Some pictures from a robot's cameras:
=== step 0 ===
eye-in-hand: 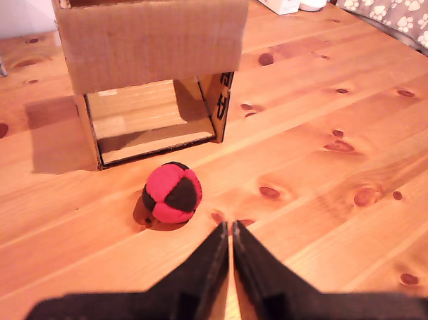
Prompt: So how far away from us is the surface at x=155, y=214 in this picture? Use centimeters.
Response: 29.4 cm.

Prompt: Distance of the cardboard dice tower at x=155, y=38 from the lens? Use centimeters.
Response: 25.9 cm.

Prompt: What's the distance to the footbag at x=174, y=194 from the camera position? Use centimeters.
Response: 28.9 cm.

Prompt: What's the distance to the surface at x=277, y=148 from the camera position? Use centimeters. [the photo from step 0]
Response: 40.3 cm.

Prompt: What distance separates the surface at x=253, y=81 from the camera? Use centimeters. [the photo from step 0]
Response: 49.8 cm.

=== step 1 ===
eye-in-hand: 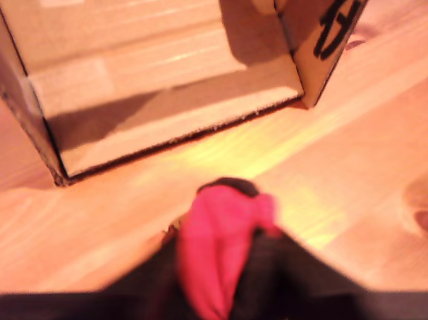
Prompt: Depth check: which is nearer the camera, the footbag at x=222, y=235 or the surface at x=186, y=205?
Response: The footbag at x=222, y=235.

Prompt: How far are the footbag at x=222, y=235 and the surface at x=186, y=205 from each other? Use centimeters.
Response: 5.5 cm.

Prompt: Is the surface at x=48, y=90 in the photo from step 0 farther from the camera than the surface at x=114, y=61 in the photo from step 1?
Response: Yep.

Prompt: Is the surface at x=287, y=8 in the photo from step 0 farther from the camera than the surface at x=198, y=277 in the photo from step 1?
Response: Yep.

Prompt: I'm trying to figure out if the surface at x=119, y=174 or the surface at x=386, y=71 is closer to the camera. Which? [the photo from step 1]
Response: The surface at x=119, y=174.

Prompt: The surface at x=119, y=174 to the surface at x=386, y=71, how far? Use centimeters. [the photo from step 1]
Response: 18.4 cm.

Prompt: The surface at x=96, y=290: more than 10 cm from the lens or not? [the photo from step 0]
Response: Yep.

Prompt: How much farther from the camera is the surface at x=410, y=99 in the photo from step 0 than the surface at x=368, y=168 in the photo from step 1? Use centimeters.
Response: 33.2 cm.

